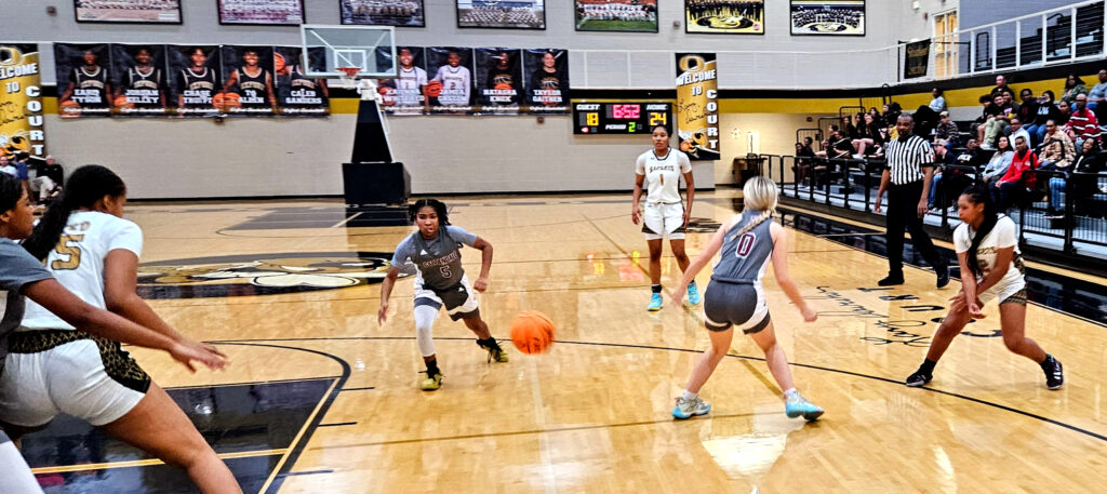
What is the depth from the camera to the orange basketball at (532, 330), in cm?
544.5
